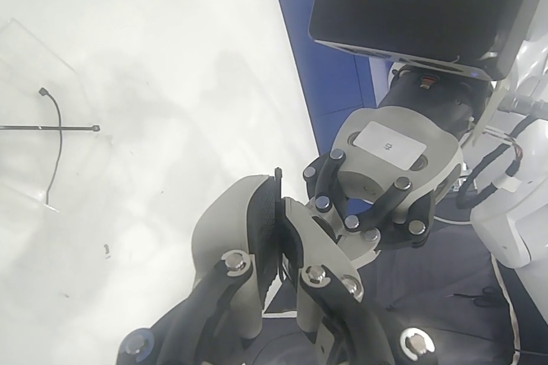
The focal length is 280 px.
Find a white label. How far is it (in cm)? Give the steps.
Pixel: (388, 144)
Edge pixels: (361, 131), (417, 159)
Apparent span = √((417 - 361)² + (159 - 131)²) = 63 px
Physical span ≈ 3.8 cm
Distance from the camera = focal length × physical span / apparent span = 280 × 3.8 / 63 = 16.9 cm
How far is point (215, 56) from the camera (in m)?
0.38
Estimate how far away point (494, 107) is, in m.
0.16
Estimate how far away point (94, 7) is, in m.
0.24
